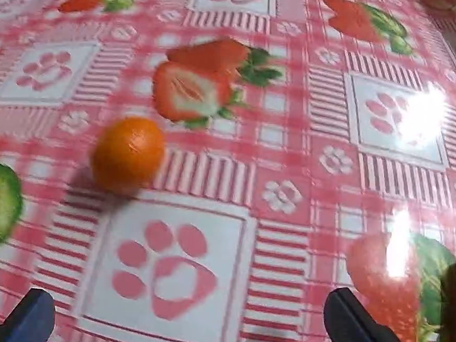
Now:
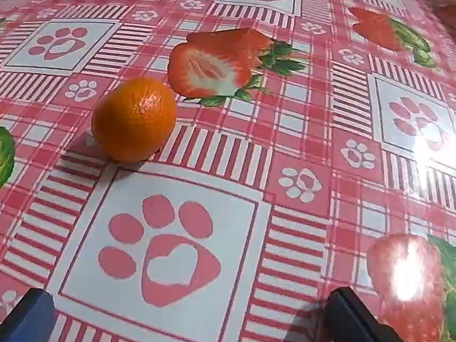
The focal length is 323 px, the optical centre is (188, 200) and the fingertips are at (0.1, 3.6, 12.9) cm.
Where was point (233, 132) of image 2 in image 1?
[218, 153]
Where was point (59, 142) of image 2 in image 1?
[61, 177]
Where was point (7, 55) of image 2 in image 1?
out of view
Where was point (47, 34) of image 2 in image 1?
[32, 61]
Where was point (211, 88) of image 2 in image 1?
[194, 108]
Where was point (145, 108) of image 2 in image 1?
[136, 147]
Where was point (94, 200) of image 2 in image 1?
[100, 230]
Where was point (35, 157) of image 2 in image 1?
[41, 194]
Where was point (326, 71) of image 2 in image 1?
[303, 76]
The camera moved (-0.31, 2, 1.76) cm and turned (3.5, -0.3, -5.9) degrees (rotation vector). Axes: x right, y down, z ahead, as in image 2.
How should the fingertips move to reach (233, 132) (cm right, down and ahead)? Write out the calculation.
Same point in image 1: (218, 153)
Lens distortion: small
Without the rotation = (218, 153) rotated by (-3.5, 0.3, 5.9) degrees = (223, 176)
Parallax in y = 176 − 132 = 44 px
Pixels from centre = 176 − 200 = -24 px
Depth = (focal length × move down − pixels from centre × move ahead) ÷ parallax = (323 × 2 − (-24) × 1.76) ÷ 44 = (646 − (-42.24)) ÷ 44 = 688.24 ÷ 44 = 15.6 cm
Right of the camera = (x − centre x) × depth ÷ focal length = (233 − 188) × 15.6 ÷ 323 = 2.2 cm
Down from the camera = (y − centre y) × depth ÷ focal length = (132 − 200) × 15.6 ÷ 323 = -3.3 cm
From the fingertips = (right, down, depth) − fingertips = (2.2, -3.3, 15.6) − (0.1, 3.6, 12.9) = (2.1, -6.9, 2.7) cm
Would closing now pinch that exact spot? no
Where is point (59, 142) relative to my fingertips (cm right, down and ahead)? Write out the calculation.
Same point in image 1: (61, 177)
Lens distortion: large, but it mostly cancels out here
Without the rotation = (61, 177) rotated by (-3.5, 0.3, 5.9) degrees = (65, 184)
Parallax in y = 184 − 142 = 42 px
Pixels from centre = 184 − 200 = -16 px
Depth = (focal length × move down − pixels from centre × move ahead) ÷ parallax = (323 × 2 − (-16) × 1.76) ÷ 42 = (646 − (-28.16)) ÷ 42 = 674.16 ÷ 42 = 16.1 cm
Right of the camera ≈ -6.8 cm
Down from the camera ≈ -3.1 cm
From the fingertips = (right, down, depth) − fingertips = (-6.8, -3.1, 16.1) − (0.1, 3.6, 12.9) = (-6.9, -6.7, 3.2) cm
Would closing now pinch that exact spot? no
